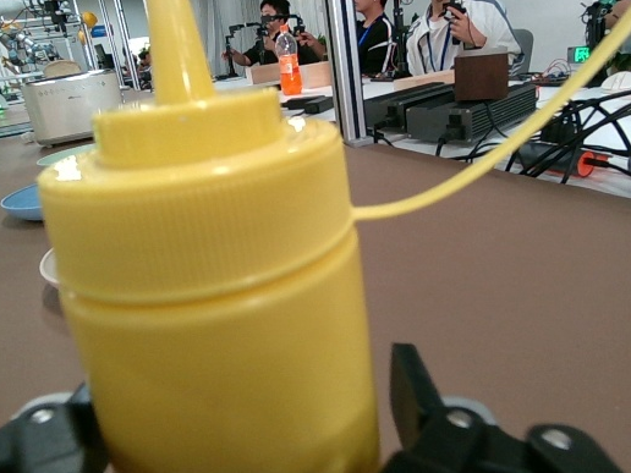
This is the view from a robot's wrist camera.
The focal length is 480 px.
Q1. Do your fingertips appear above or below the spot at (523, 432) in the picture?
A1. above

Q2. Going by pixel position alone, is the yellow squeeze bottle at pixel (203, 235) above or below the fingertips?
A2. above

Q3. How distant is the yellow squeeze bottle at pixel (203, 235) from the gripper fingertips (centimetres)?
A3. 10.1

